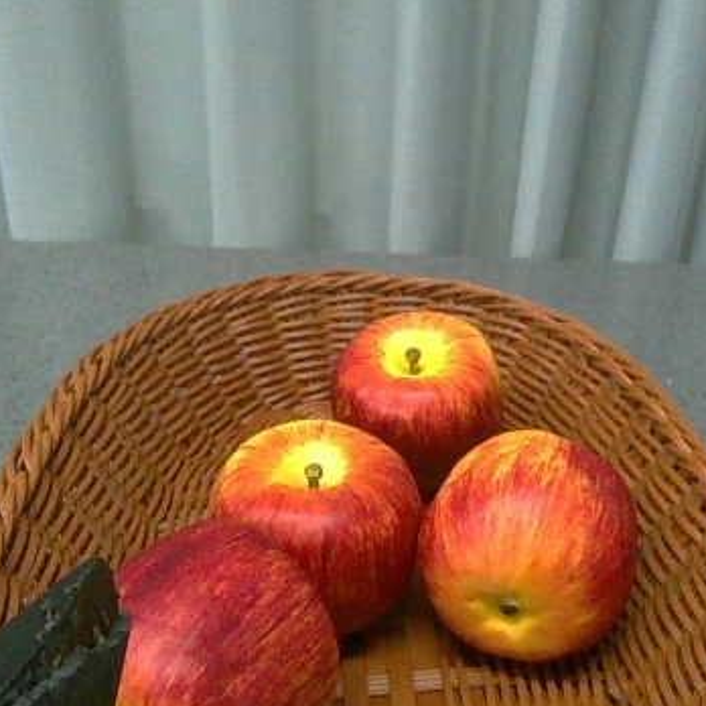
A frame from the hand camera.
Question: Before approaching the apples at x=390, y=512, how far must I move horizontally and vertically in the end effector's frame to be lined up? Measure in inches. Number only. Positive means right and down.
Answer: [-0.1, 3.4]

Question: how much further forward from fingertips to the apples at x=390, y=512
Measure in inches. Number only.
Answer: 4.8

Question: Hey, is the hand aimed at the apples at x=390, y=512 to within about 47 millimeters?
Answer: no

